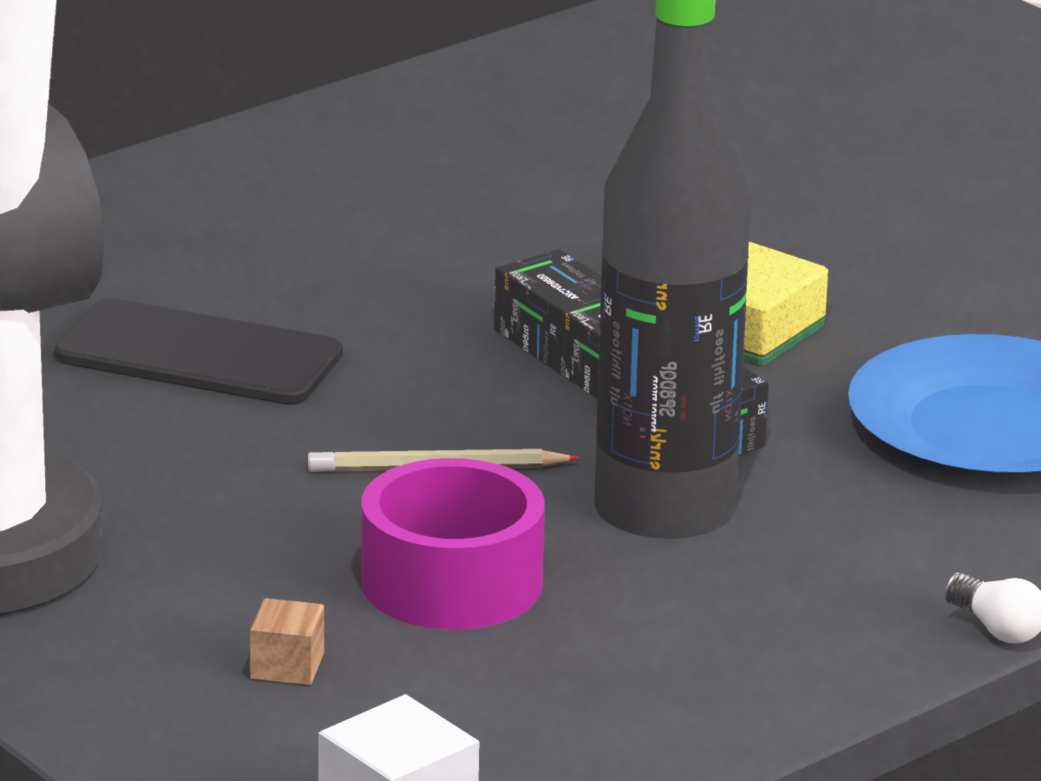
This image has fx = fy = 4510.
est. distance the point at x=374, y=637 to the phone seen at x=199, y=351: 0.3 metres
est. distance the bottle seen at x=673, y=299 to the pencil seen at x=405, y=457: 0.2 metres
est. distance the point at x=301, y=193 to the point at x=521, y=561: 0.5 metres
